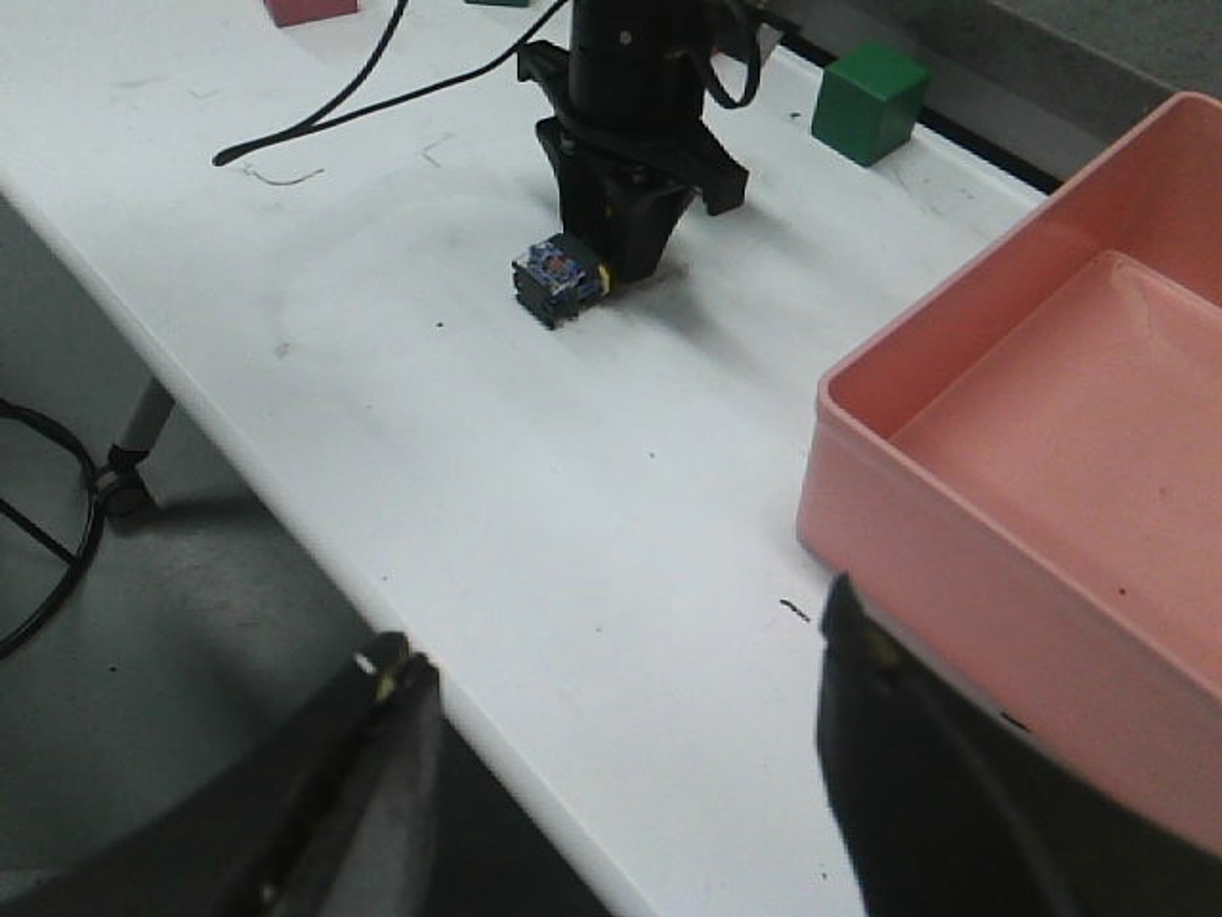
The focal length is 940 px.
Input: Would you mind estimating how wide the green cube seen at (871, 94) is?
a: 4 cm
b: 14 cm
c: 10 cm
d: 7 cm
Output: d: 7 cm
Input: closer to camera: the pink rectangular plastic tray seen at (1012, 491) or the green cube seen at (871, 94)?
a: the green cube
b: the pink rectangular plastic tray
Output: b: the pink rectangular plastic tray
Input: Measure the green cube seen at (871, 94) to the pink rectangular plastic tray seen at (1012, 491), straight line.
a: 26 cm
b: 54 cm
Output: a: 26 cm
